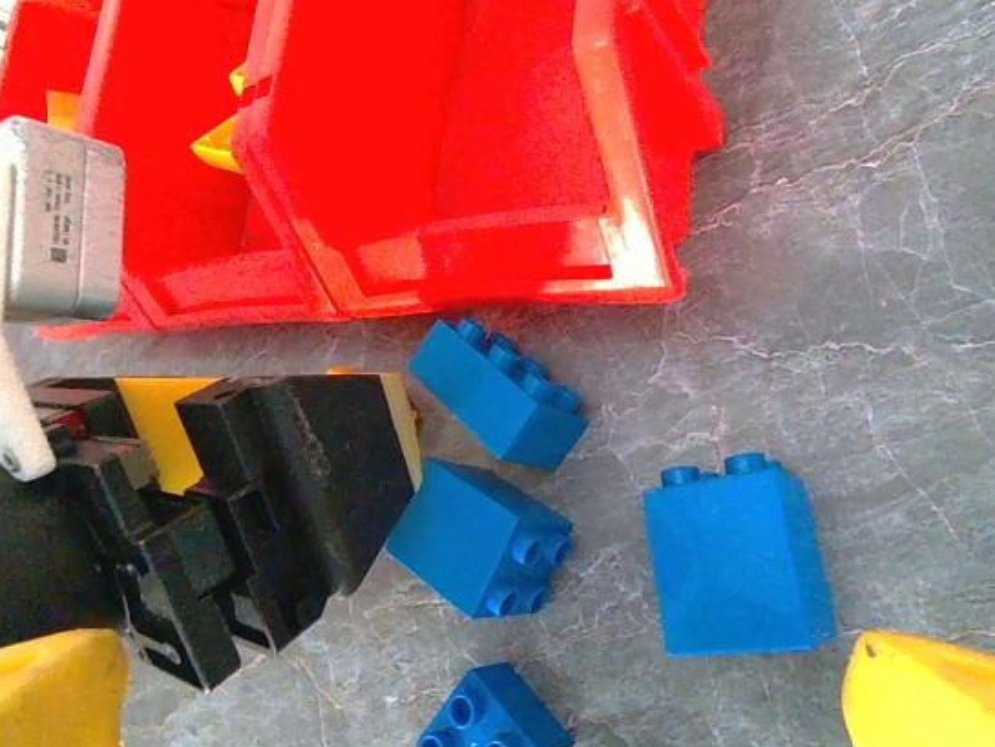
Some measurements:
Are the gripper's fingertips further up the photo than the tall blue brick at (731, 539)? no
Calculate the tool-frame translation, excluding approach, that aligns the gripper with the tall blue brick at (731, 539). 5.4 centimetres right, 2.5 centimetres down
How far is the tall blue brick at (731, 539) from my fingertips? 8.5 centimetres
